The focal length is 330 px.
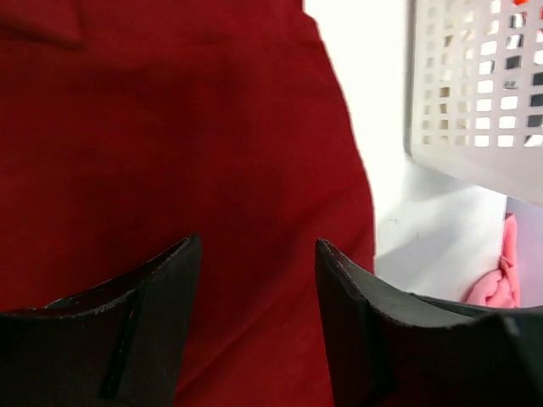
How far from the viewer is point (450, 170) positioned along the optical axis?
230 millimetres

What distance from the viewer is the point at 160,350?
0.324 feet

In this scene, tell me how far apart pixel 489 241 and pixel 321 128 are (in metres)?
0.34

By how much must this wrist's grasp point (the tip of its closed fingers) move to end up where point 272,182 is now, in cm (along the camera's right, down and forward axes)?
(0.7, -3.0, 2.7)

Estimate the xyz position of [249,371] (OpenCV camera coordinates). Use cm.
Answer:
(-1.2, 9.2, 18.2)

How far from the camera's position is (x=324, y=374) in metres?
0.22

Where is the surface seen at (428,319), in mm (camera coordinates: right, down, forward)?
(31, 22, 64)

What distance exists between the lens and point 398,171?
0.854 ft

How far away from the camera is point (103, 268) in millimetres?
134

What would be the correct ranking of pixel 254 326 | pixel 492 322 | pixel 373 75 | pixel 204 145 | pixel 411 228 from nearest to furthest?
pixel 492 322 < pixel 204 145 < pixel 254 326 < pixel 373 75 < pixel 411 228

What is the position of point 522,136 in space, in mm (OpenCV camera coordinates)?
(137, -37, 178)

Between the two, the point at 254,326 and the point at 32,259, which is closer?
the point at 32,259

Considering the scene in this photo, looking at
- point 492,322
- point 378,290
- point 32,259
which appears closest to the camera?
point 492,322

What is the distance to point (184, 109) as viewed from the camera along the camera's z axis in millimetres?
145

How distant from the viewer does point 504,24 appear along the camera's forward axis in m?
0.18

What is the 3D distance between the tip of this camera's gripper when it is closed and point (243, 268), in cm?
2.8

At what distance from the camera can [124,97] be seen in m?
0.13

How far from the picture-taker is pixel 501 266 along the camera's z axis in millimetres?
449

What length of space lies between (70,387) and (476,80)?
23.9cm

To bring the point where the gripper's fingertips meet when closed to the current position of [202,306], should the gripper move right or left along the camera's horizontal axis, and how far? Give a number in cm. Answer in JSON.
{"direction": "left", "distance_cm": 2.7}

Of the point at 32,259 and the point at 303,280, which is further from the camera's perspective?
the point at 303,280

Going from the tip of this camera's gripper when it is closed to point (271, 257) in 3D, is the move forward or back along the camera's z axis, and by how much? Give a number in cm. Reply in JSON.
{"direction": "forward", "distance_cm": 3.1}

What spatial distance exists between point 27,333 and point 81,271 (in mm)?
92

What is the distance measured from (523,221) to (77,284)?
1.915ft

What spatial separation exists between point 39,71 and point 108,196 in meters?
0.05

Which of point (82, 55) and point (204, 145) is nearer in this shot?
point (82, 55)

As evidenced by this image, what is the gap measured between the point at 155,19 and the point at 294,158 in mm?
92
